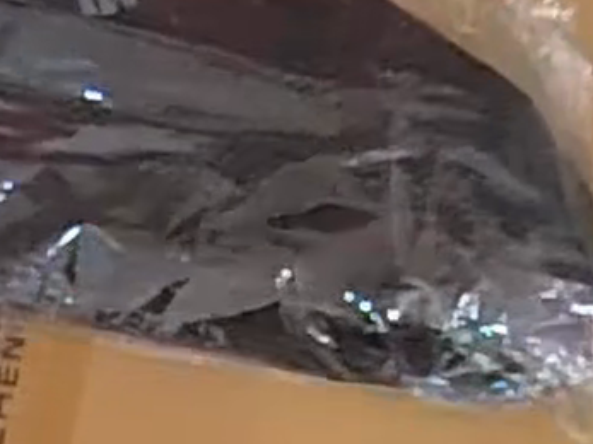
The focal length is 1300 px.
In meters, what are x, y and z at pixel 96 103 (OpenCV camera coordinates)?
(-0.061, -0.036, 0.390)

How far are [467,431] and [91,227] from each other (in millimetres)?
118

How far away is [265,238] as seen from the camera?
0.37m

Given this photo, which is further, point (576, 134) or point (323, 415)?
point (576, 134)

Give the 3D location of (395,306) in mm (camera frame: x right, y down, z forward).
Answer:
(27, 23, 365)

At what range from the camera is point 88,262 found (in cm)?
37.0

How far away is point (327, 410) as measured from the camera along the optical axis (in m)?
0.36

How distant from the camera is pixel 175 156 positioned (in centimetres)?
38.1

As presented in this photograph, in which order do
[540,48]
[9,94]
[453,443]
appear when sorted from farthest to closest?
[540,48] > [9,94] > [453,443]

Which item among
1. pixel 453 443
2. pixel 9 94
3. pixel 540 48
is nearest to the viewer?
pixel 453 443

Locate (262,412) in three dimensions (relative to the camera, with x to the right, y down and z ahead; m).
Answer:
(-0.009, 0.051, 0.355)

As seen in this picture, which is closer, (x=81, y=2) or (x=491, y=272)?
(x=491, y=272)

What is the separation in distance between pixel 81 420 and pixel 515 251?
12.9cm

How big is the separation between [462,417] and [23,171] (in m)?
0.14

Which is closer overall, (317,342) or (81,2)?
(317,342)

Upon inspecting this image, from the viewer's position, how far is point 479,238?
1.223 feet

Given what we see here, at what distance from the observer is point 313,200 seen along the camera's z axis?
1.227 feet

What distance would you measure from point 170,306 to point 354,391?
0.182ft

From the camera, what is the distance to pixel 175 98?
392mm

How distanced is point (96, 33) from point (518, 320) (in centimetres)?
15.4

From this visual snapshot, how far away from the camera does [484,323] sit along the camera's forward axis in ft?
1.20

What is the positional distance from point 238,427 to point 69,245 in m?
0.07

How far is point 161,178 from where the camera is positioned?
37.8 centimetres
